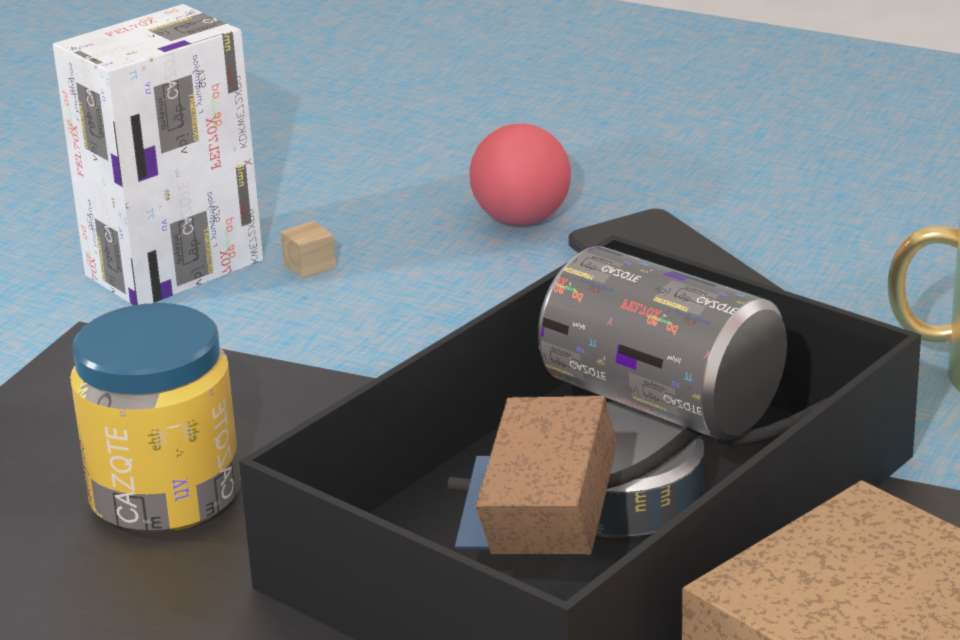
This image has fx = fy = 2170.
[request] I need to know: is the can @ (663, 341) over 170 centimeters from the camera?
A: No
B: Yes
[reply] A: No
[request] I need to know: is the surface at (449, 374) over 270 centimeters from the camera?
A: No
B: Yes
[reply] A: No
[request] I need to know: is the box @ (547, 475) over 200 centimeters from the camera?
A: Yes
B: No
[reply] B: No
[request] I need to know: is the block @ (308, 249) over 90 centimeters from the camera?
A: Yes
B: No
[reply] A: Yes
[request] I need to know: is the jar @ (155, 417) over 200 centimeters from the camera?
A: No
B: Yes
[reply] A: No
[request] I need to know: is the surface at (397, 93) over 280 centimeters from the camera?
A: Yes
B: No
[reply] B: No
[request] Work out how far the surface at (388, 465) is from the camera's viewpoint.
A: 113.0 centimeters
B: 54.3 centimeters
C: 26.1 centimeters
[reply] A: 113.0 centimeters
